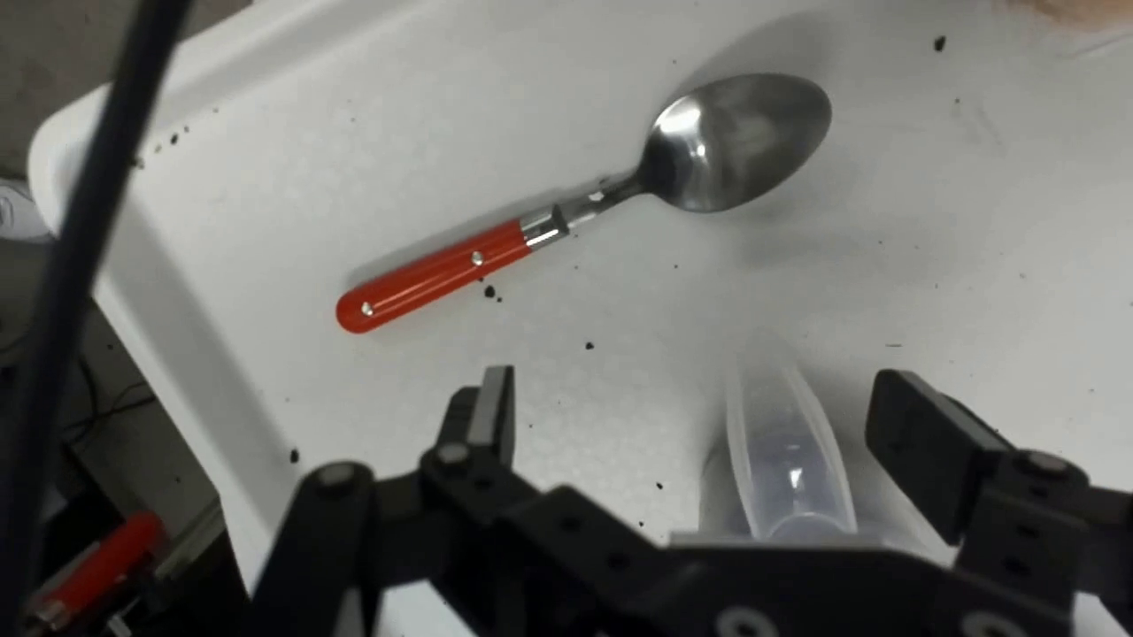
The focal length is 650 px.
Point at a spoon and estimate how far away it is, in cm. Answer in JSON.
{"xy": [737, 134], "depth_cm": 21.4}
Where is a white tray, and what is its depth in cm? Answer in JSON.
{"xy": [372, 120], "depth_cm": 24.4}
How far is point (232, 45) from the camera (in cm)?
22.5
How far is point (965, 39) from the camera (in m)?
0.21
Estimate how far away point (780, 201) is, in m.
0.23
